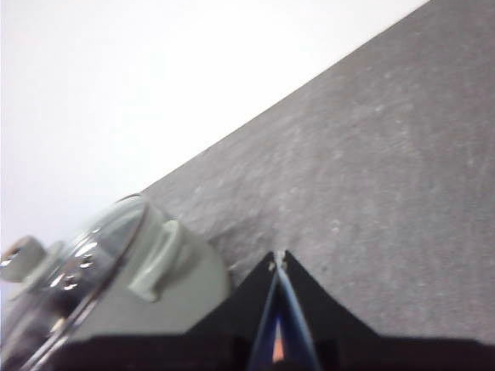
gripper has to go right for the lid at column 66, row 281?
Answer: no
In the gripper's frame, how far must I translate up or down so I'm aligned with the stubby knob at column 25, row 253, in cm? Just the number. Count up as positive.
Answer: -11.1
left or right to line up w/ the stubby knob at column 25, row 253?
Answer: left
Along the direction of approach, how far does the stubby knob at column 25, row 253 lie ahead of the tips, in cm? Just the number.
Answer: 18.9
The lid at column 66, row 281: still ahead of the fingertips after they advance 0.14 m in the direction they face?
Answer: yes
